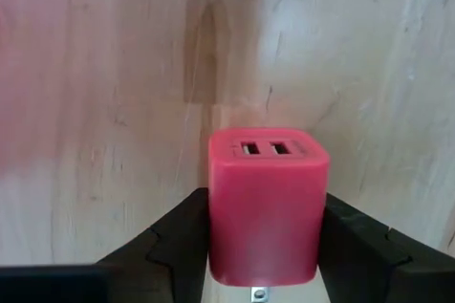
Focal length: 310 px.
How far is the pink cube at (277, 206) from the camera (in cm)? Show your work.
Real size ≈ 3.2 cm
Edges: (209, 206), (324, 206)
Apparent size = 324 - 209 = 115 px
Distance from the camera = focal length × real size / apparent size = 310 × 3.2 / 115 = 8.6 cm
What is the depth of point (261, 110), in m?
0.106
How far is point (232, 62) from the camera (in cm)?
10.0
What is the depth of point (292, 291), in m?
0.134
